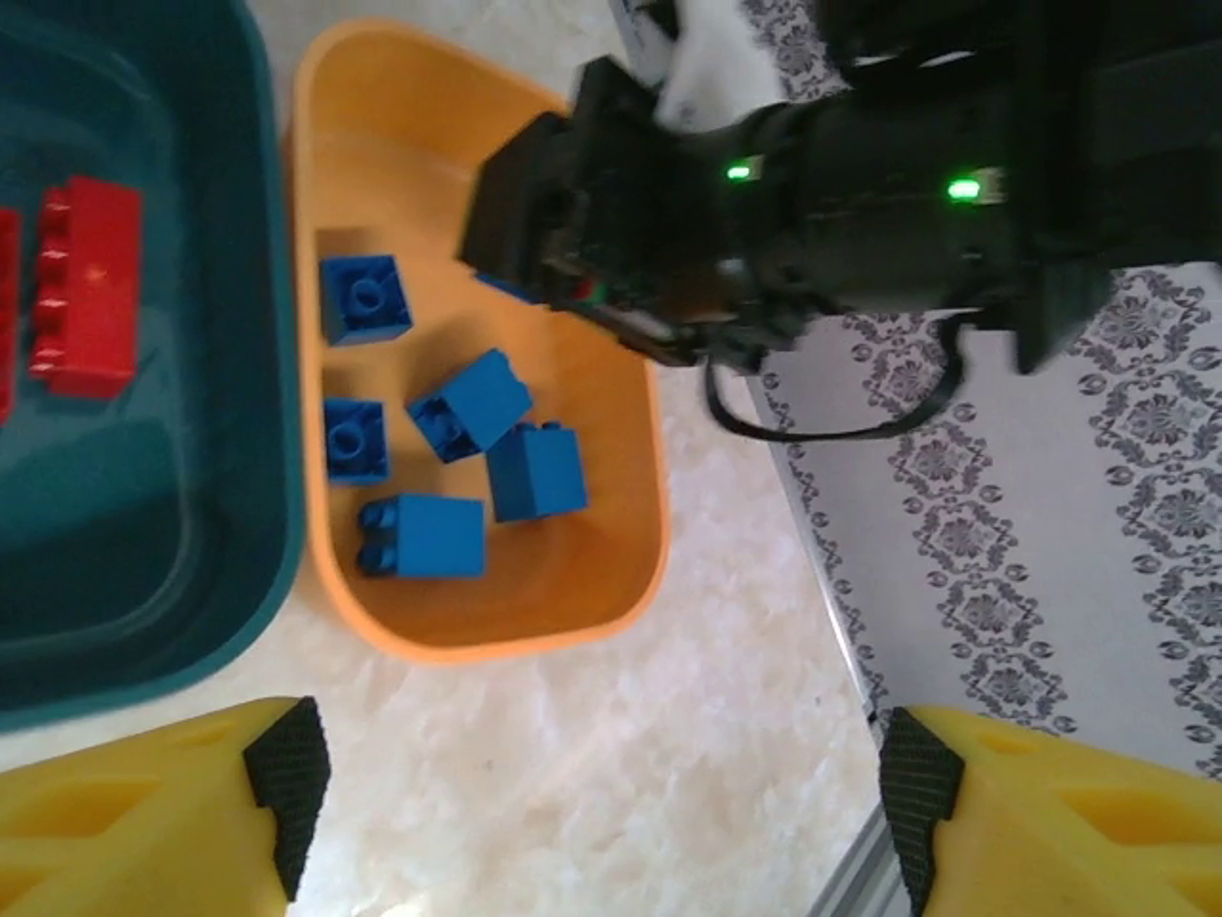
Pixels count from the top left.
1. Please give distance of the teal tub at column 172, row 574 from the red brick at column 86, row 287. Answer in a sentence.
The distance from the teal tub to the red brick is 9.8 centimetres.
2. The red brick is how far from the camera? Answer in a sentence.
The red brick appears at a camera distance of 23.0 centimetres.
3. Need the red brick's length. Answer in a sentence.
Along its longest axis, the red brick measures 7.0 centimetres.
